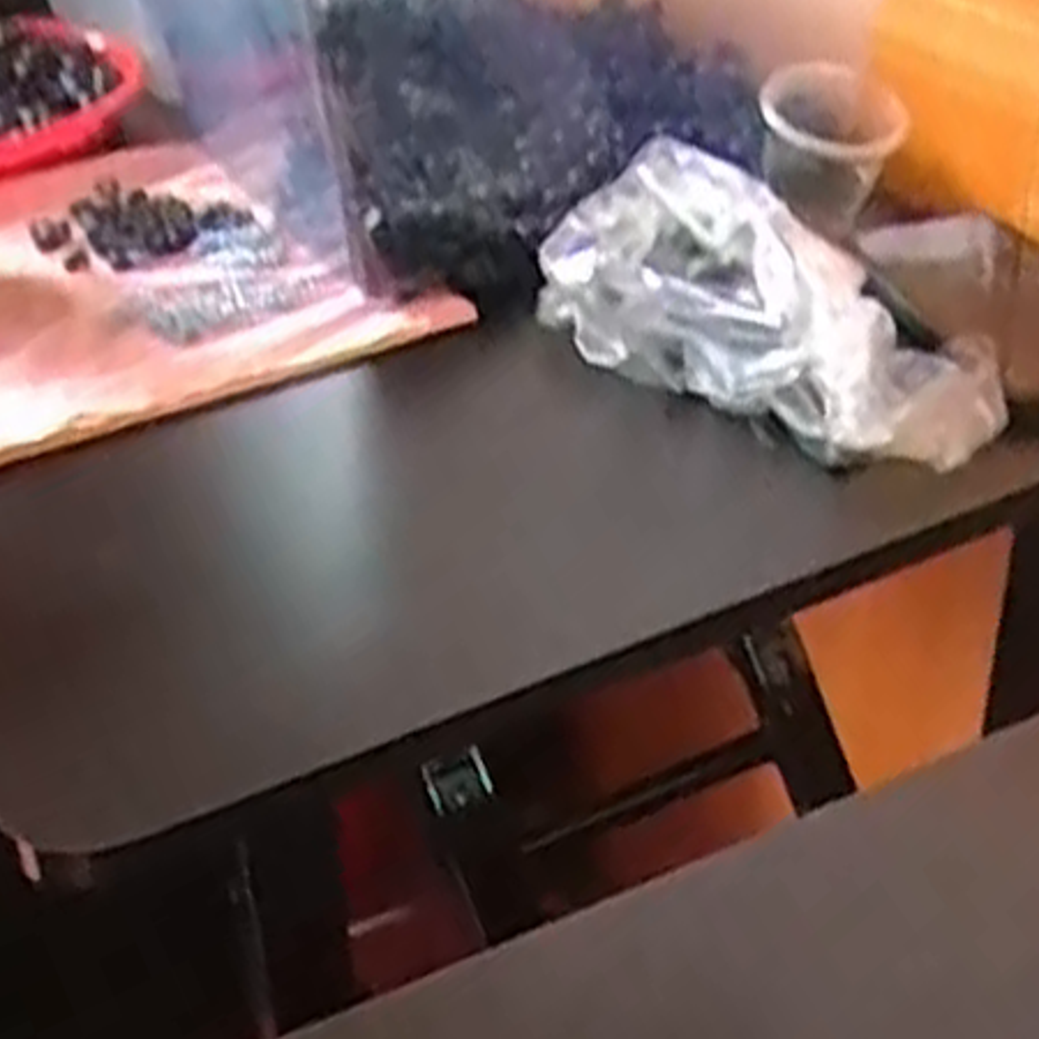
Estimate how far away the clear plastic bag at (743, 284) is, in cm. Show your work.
Edges: (558, 223), (1008, 416)
Physical size ≈ 19.1 cm
Size in the image = √((1008 - 558)² + (416 - 223)²) = 490 px
Focal length ≈ 1600 px
Depth = focal length · physical size / size in the image = 1600 · 19.1 / 490 = 62.4 cm
